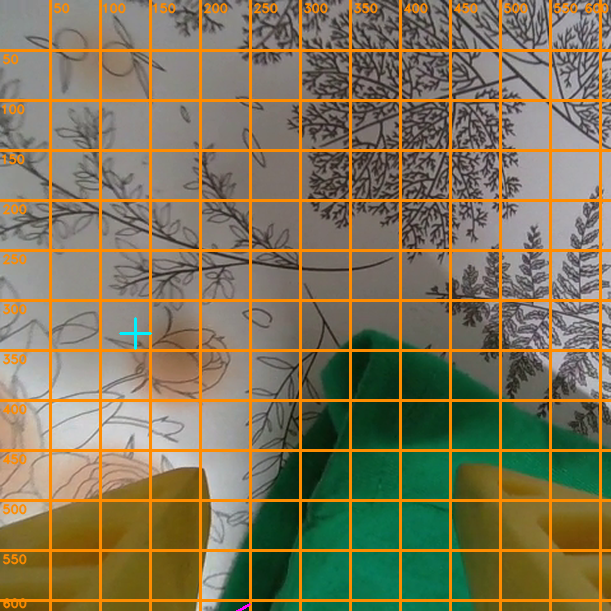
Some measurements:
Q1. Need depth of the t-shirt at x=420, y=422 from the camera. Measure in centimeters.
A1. 11.7 centimeters

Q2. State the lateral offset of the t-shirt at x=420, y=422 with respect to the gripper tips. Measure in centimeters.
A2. 2.1 centimeters to the right

